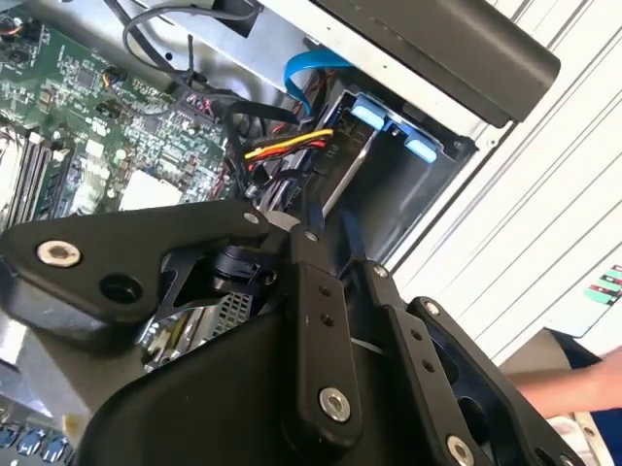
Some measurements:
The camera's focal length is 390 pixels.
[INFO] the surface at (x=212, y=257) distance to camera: 10 centimetres
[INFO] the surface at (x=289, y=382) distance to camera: 7 centimetres
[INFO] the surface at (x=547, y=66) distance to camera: 17 centimetres
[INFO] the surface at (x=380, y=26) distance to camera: 16 centimetres
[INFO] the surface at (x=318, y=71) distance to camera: 21 centimetres
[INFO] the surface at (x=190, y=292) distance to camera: 10 centimetres
